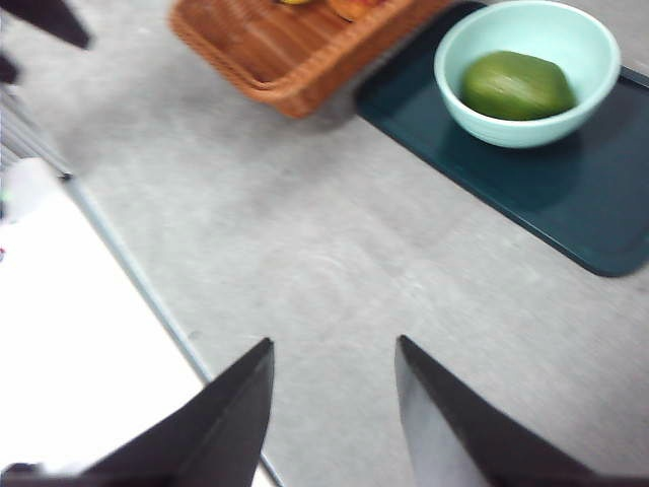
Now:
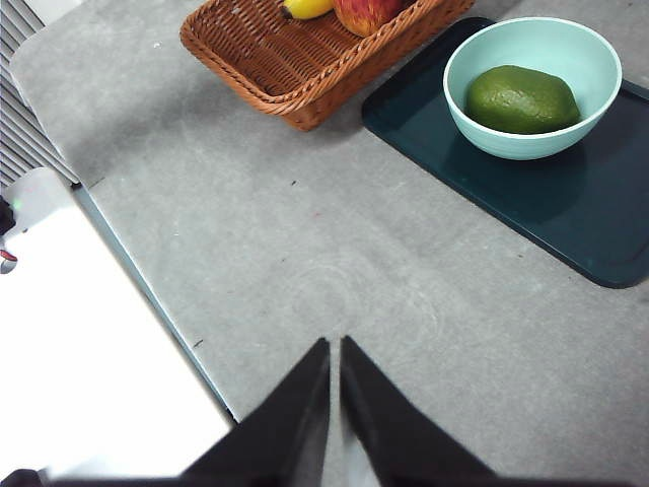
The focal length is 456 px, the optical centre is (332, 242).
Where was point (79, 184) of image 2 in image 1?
[71, 174]
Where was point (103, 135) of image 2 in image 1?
[92, 124]
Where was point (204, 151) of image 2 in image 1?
[195, 140]
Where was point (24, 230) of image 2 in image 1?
[13, 222]
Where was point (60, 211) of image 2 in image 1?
[50, 202]
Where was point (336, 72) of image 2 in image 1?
[328, 58]
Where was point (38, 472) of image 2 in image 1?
[30, 466]
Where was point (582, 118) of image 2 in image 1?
[576, 104]
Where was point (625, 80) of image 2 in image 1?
[622, 66]
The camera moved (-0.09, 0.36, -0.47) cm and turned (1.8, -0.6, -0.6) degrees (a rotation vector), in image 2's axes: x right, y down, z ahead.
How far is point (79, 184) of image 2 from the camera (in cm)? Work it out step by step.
Same point in image 1: (71, 174)
Lens distortion: small
Corrected for the turn = (71, 174) rotated by (-1.8, 0.6, 0.6) degrees = (79, 186)
Shift in y = 186 - 184 = 2 px, too small to triangulate
Depth by eye ≈ 49.3 cm
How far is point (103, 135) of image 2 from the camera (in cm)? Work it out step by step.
Same point in image 1: (92, 124)
Lens distortion: small
Corrected for the turn = (92, 124) rotated by (-1.8, 0.6, 0.6) degrees = (101, 137)
Shift in x = 101 - 103 = -2 px, too small to triangulate
Depth by eye ≈ 50.3 cm
